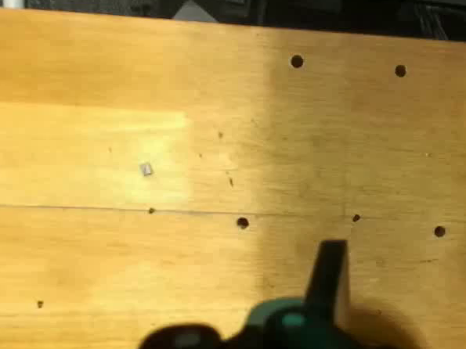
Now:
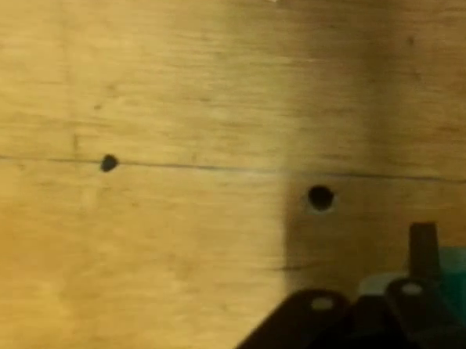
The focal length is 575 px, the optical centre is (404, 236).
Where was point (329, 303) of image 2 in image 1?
on the gripper
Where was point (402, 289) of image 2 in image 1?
on the gripper
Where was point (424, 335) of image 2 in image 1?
on the gripper
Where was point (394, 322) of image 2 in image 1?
on the gripper
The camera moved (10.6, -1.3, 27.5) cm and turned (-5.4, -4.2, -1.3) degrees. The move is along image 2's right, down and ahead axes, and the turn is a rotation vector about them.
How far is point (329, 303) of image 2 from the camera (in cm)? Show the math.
In image 1: it moves with the camera, so can't triangulate
Depth by eye ≈ 11.7 cm
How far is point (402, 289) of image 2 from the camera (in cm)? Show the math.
In image 1: it moves with the camera, so can't triangulate
Depth by eye ≈ 12.5 cm
